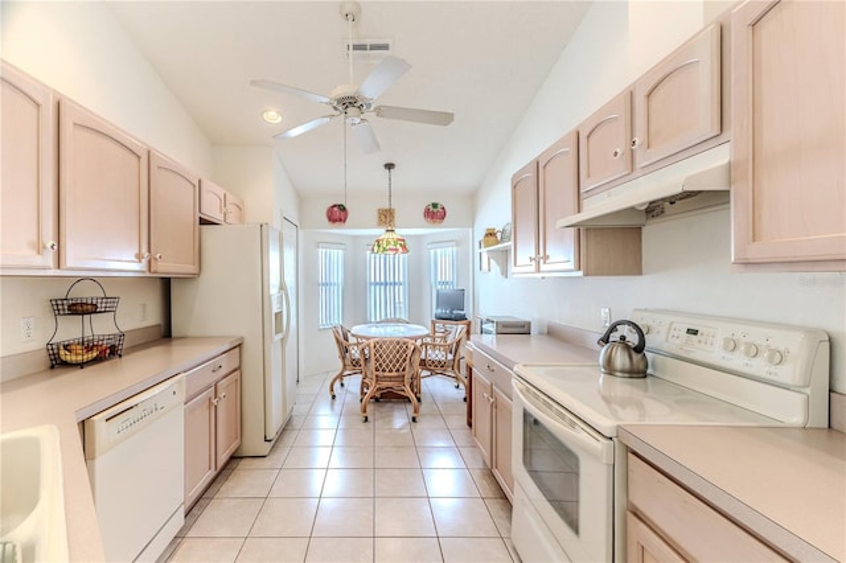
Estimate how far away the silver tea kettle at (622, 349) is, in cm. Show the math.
Opposite edges: (623, 319), (623, 377)
Real size ≈ 25.5 cm
Size in pixels = 377 - 319 = 58 px
Focal length ≈ 350 px
Distance = focal length * real size / size in pixels = 350 * 25.5 / 58 = 153.9 cm
